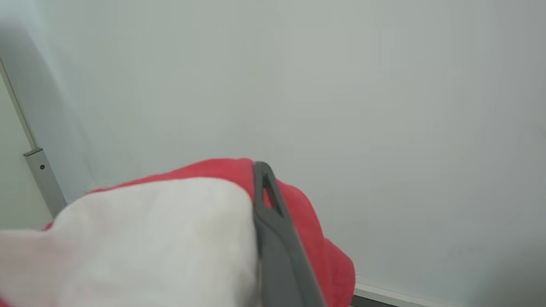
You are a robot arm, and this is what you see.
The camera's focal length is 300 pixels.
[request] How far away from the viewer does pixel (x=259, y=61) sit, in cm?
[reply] The depth is 54.4 centimeters.
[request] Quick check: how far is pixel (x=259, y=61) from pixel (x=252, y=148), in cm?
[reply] About 18.8 centimeters.
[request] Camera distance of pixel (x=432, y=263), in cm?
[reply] Around 58.3 centimeters.
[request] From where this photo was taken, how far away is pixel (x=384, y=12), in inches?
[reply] It's about 16.9 inches away.
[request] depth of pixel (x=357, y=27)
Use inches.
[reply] The camera is 17.8 inches from pixel (x=357, y=27).
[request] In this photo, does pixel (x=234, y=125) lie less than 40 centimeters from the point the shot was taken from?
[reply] no
